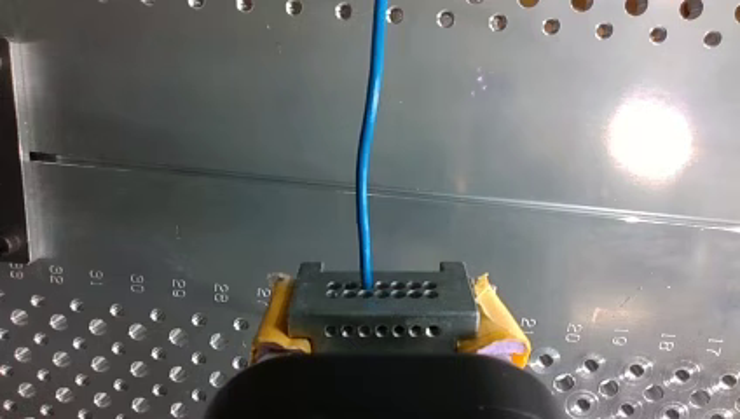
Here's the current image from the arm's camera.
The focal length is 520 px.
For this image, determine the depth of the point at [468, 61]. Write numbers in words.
Twenty-one centimetres
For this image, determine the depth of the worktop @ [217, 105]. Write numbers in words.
Twenty-two centimetres
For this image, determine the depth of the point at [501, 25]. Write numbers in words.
Twenty centimetres
